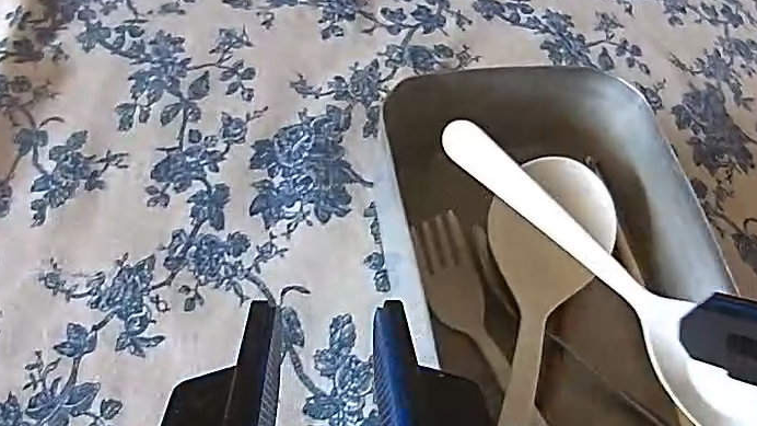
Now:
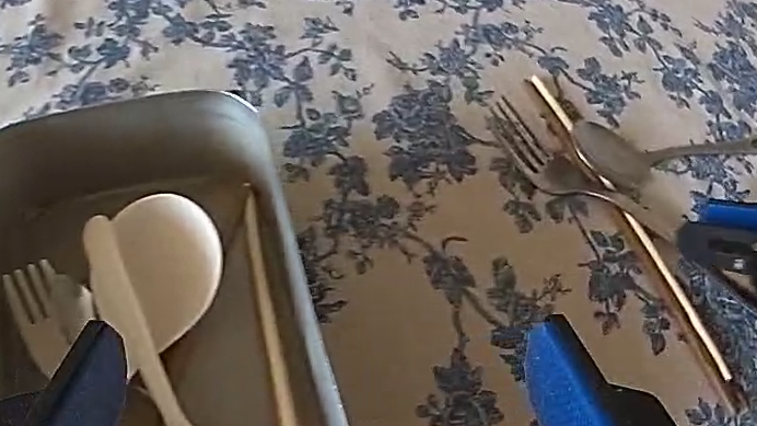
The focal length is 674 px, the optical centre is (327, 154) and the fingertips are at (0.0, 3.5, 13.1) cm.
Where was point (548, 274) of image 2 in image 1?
out of view
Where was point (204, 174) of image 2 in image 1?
[555, 143]
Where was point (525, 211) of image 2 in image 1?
out of view
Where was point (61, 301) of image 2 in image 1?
[466, 252]
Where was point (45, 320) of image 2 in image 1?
[447, 270]
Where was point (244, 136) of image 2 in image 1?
[617, 112]
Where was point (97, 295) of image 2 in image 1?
[499, 246]
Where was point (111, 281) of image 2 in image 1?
[531, 235]
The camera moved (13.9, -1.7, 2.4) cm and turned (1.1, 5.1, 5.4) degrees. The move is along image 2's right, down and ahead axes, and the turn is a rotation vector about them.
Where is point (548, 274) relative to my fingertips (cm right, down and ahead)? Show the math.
Match in image 1: out of view, so can't triangulate
Depth ≈ 28.3 cm
Right of the camera ≈ 9.7 cm
Down from the camera ≈ 5.3 cm
From the fingertips = (right, down, depth) − fingertips = (9.7, 5.3, 28.3) − (0.0, 3.5, 13.1) = (9.7, 1.8, 15.2) cm
Between the fingers? no
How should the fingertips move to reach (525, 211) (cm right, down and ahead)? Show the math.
Match in image 1: out of view, so can't triangulate
Depth ≈ 30.5 cm
Right of the camera ≈ 9.2 cm
Down from the camera ≈ 2.7 cm
From the fingertips = (right, down, depth) − fingertips = (9.2, 2.7, 30.5) − (0.0, 3.5, 13.1) = (9.2, -0.8, 17.4) cm
Between the fingers? no
